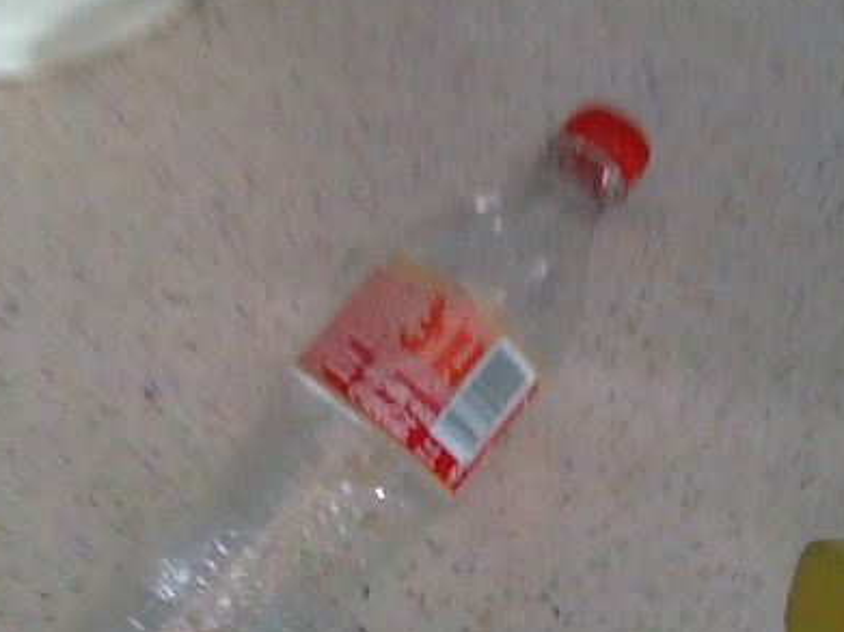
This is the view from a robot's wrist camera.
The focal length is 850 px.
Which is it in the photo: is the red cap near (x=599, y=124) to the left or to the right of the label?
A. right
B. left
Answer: A
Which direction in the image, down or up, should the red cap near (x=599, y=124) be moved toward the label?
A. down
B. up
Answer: A
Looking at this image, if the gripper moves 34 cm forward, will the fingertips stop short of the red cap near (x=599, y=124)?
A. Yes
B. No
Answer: B
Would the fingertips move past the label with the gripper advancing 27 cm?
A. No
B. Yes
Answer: B
